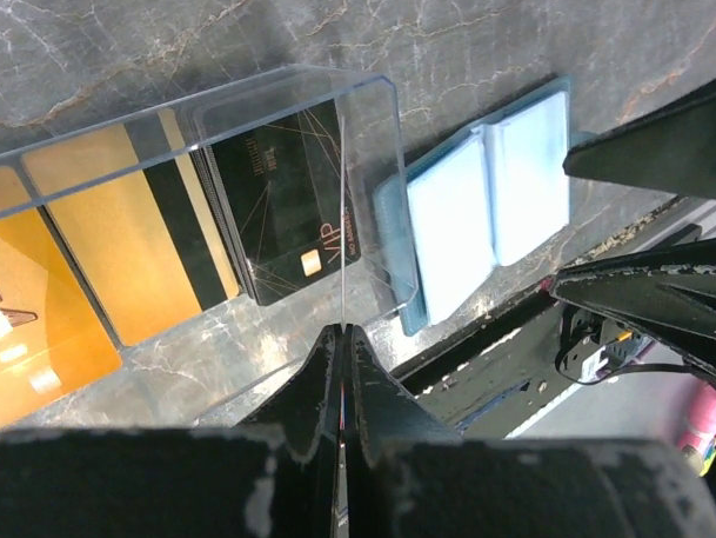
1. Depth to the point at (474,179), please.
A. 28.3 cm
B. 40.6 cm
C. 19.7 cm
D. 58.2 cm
A. 28.3 cm
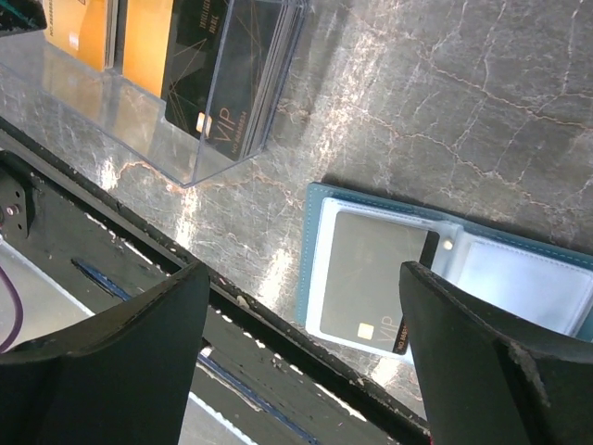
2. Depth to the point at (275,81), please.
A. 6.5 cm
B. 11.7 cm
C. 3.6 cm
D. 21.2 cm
D. 21.2 cm
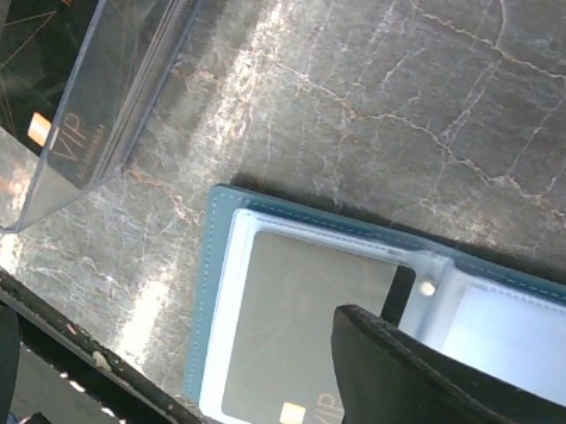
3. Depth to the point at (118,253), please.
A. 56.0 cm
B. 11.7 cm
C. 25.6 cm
C. 25.6 cm
